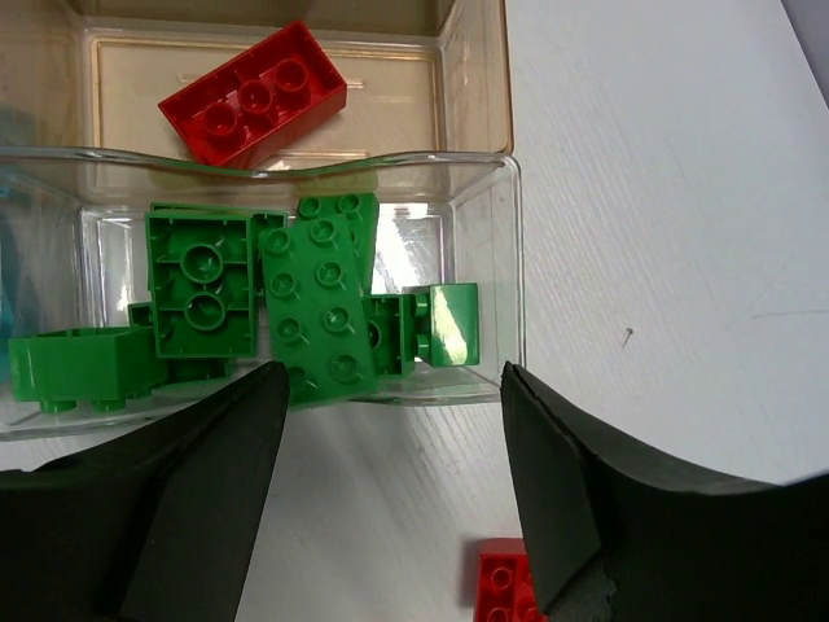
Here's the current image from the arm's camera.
**Name the horizontal side of the gripper, as seen in the picture, where the loose red brick at (505,585) is.**
Right.

**State whether the loose red brick at (505,585) lies to the right or left of the green legos at (299,312) as seen in the image.**
Right.

**Where is the green legos at (299,312) vertically in the frame compared to the loose red brick at (505,585), up or down?**
Up.

